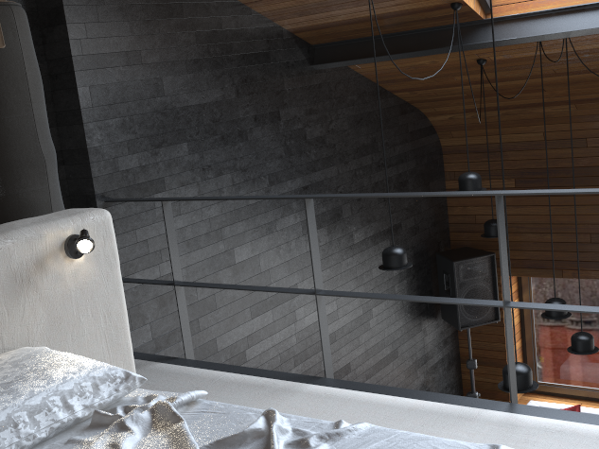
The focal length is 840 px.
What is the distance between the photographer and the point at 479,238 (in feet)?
28.0

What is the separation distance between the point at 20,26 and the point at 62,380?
184cm

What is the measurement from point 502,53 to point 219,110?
7.43 ft

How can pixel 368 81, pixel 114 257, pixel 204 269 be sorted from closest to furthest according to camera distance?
pixel 114 257
pixel 204 269
pixel 368 81

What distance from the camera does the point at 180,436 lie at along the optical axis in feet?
6.84

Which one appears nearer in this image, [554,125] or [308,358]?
[308,358]

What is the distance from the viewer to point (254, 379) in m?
4.22

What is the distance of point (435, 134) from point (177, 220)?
3873 millimetres

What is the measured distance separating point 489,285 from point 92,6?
16.1ft

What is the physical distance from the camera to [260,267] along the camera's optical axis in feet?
19.7

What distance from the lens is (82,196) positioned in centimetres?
476

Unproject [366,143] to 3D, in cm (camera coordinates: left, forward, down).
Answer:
(-57, 727, -70)

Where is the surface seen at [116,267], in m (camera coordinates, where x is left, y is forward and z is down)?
(0.67, 3.02, 0.16)

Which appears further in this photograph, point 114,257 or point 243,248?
point 243,248

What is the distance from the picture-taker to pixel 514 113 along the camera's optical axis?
7.82 meters

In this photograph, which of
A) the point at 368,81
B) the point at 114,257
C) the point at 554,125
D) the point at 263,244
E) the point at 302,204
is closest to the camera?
the point at 114,257

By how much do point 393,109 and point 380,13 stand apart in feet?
6.25

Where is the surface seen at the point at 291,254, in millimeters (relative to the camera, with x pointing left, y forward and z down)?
(59, 6336, 229)

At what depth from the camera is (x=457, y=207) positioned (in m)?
8.59

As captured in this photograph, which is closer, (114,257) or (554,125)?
(114,257)

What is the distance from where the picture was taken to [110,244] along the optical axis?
2992mm

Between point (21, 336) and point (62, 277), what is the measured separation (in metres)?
0.25

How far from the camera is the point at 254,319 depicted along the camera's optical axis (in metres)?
5.95
